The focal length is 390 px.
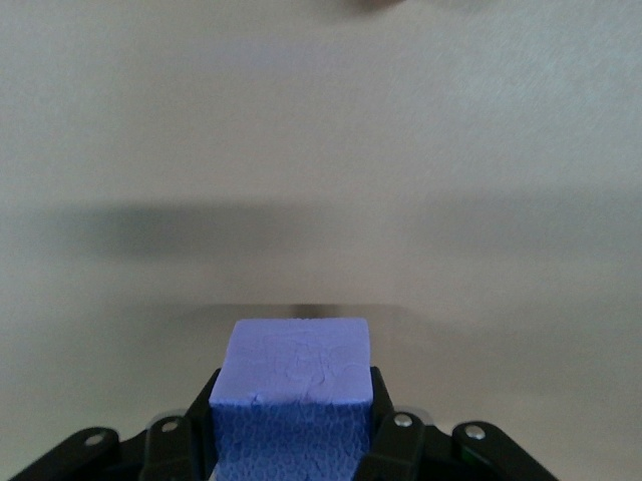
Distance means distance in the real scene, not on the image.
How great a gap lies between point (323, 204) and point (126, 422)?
0.623 ft

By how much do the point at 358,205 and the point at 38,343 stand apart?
216 millimetres

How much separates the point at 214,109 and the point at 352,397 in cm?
15.3

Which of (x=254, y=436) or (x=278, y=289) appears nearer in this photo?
(x=254, y=436)

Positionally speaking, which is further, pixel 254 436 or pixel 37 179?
pixel 37 179

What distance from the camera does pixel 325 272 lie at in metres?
0.211

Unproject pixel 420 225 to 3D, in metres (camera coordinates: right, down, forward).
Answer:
(0.050, -0.008, 0.201)

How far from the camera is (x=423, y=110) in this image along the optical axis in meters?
0.188

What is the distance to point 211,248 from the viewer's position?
215mm

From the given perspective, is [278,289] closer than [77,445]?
No

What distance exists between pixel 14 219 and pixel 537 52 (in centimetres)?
29.1

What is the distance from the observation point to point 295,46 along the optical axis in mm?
187

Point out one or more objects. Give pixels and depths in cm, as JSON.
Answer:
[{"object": "purple block", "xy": [297, 385], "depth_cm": 13.0}]

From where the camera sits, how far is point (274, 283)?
0.215 meters

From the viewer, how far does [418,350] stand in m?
0.216

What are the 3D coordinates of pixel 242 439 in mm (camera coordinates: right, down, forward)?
(-26, 64, 125)

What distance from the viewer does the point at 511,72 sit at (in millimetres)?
180

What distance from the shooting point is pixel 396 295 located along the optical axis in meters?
0.210
